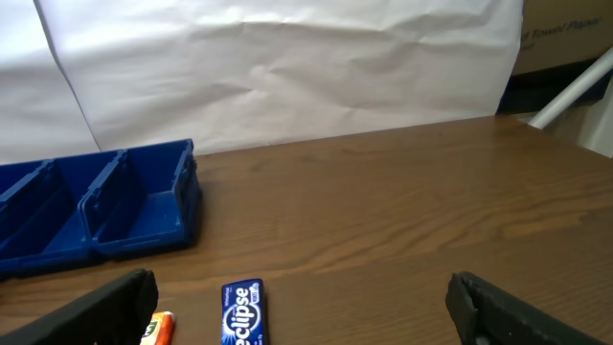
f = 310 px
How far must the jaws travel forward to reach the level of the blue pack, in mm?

about 110 millimetres

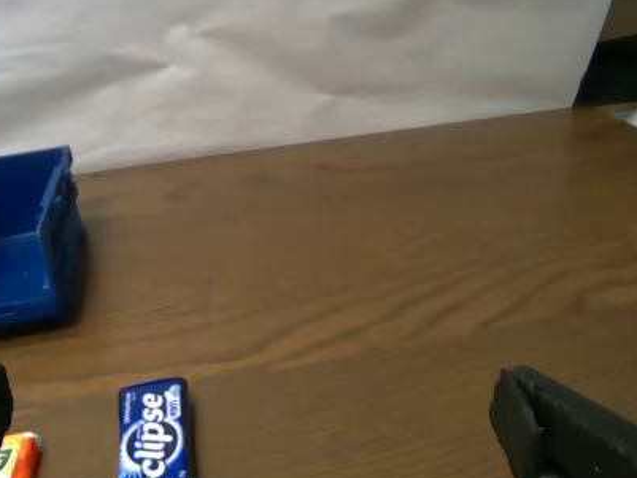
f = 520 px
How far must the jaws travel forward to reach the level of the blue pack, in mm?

about 97 millimetres

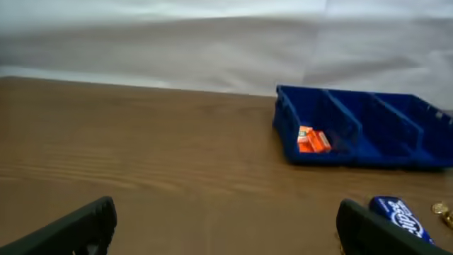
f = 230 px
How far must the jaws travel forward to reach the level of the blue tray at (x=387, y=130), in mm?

about 318 millimetres

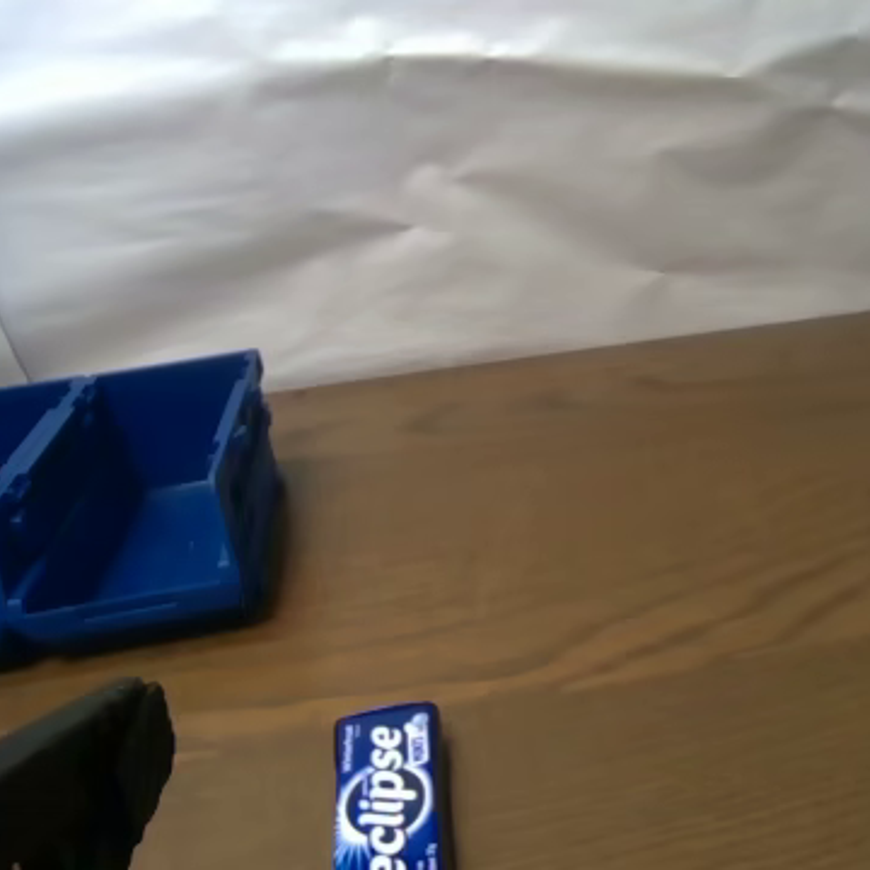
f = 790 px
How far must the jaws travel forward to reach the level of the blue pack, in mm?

about 119 millimetres

